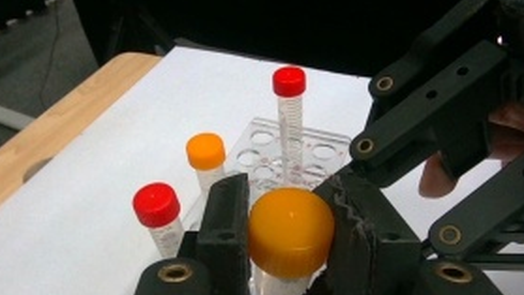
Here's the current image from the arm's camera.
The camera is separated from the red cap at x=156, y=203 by 19 centimeters.
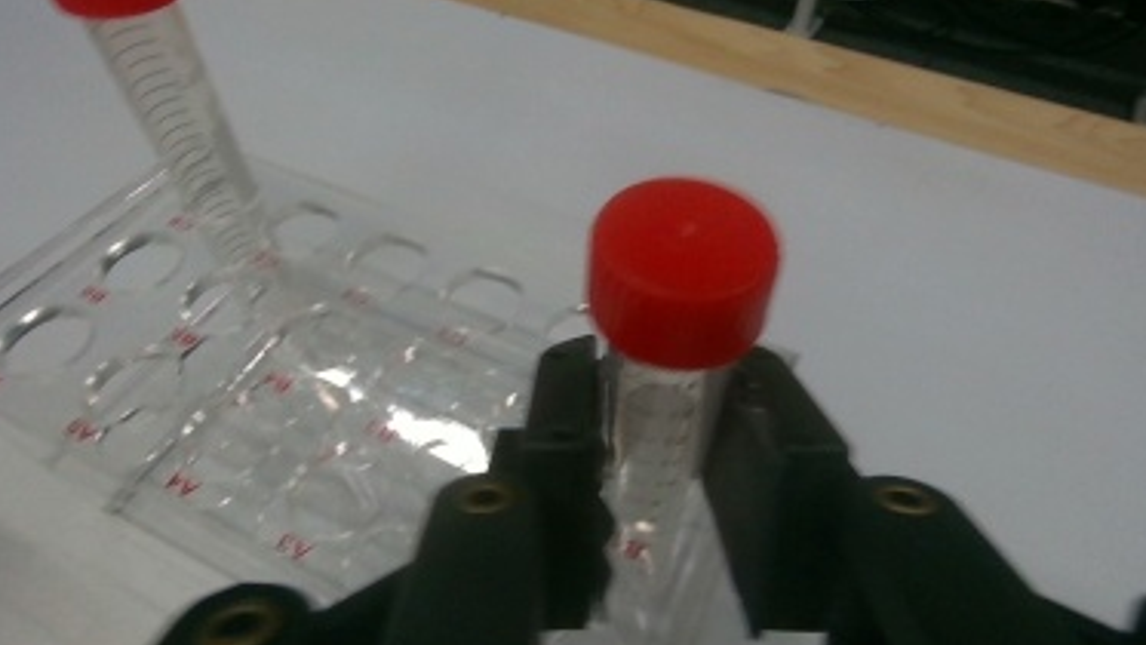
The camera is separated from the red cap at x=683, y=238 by 6 centimeters.
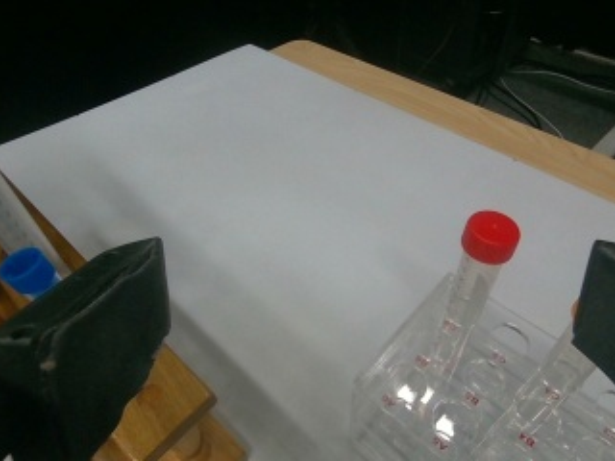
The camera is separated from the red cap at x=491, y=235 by 16 centimeters.
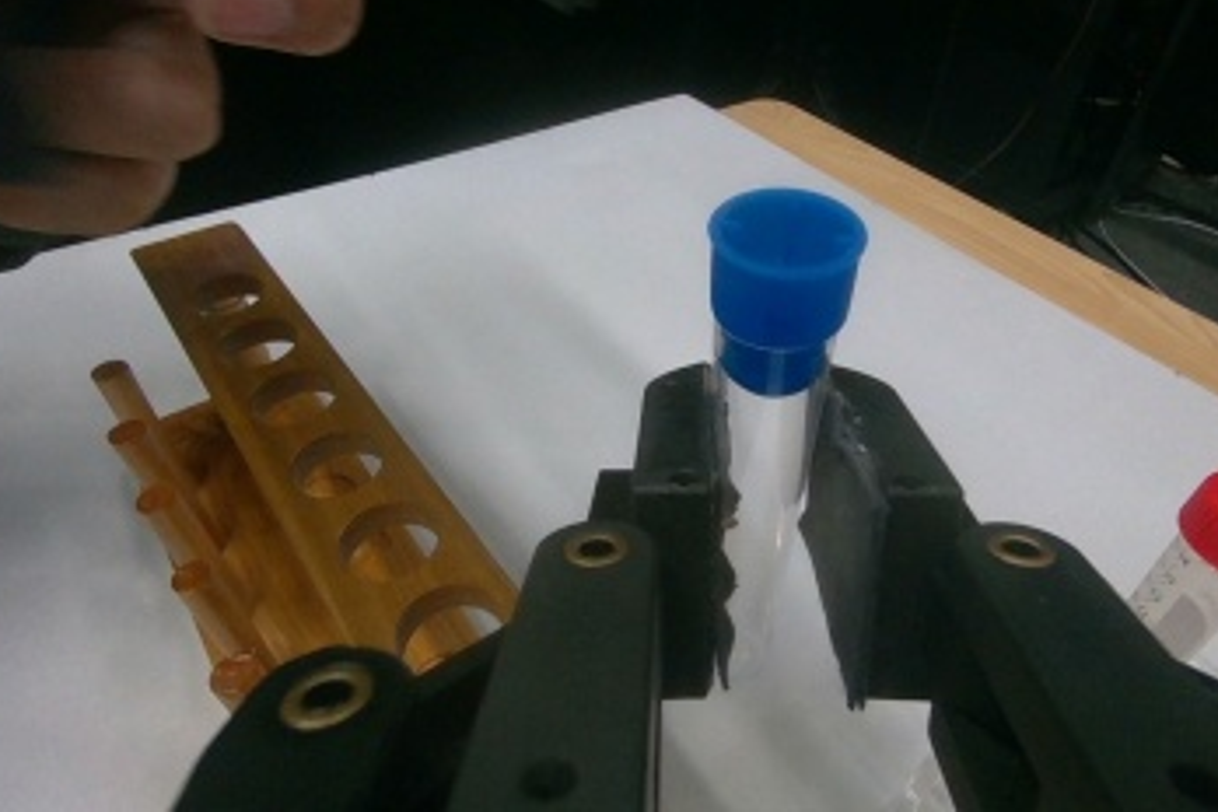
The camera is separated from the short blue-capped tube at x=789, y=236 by 7 centimeters.
